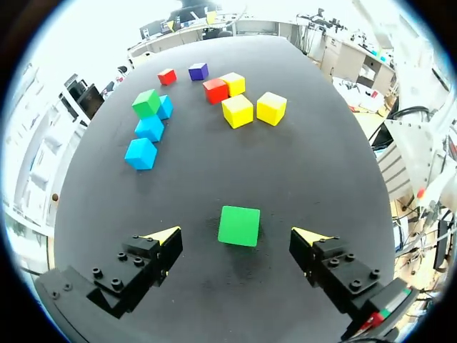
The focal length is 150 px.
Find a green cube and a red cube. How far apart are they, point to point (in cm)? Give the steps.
Green cube: at (238, 225), depth: about 11.4 cm
Red cube: at (216, 88), depth: about 20.2 cm
Gap in the image plane: about 17.4 cm
Depth gap = 20.2 - 11.4 = 8.8 cm
Distance = sqrt(gap in the image plane^2 + depth gap^2) = sqrt(17.4^2 + 8.8^2) = 19.5 cm
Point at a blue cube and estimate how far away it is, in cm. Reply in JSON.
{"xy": [141, 151], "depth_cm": 15.7}
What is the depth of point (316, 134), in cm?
18.4
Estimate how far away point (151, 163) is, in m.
0.176
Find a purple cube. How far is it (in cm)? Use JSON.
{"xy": [198, 71], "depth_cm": 25.0}
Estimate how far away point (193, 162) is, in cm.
17.7
